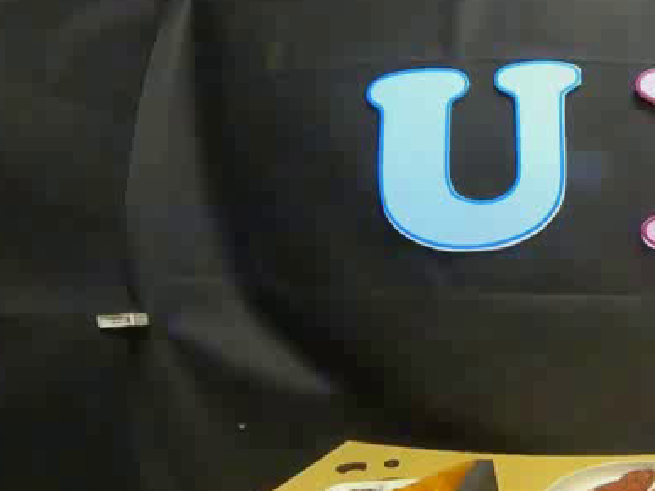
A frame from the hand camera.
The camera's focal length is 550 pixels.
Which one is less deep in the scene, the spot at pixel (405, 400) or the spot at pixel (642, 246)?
The spot at pixel (642, 246).
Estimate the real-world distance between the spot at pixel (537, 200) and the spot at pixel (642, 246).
Around 167 millimeters.
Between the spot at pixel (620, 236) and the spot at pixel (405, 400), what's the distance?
Around 430 millimeters.
